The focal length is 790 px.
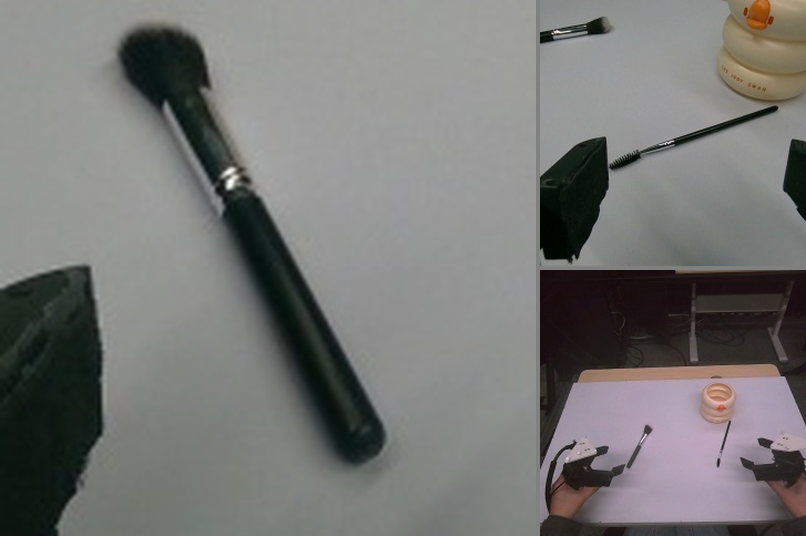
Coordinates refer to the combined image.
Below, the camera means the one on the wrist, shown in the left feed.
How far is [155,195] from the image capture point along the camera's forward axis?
0.22m

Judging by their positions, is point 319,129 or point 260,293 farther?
point 319,129

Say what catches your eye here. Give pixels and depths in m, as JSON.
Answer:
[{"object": "black makeup brush", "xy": [257, 246], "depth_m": 0.202}]

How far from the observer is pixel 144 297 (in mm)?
201

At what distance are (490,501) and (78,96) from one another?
16.7cm

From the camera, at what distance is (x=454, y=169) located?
0.741 feet

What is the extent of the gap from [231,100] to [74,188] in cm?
5.6

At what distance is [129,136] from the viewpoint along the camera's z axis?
0.23 metres

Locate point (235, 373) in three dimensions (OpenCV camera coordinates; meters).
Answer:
(-0.007, 0.025, 0.187)

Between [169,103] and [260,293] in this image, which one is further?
[169,103]

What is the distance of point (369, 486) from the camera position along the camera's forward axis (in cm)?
17.0

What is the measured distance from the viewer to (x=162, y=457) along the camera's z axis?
6.88 inches

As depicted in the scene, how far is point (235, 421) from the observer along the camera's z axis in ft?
0.59

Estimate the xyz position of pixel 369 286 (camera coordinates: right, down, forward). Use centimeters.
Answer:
(2.6, 0.5, 20.2)

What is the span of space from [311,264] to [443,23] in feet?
0.37

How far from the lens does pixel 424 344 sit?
0.19 metres

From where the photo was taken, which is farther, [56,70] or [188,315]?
[56,70]

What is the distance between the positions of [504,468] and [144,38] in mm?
163
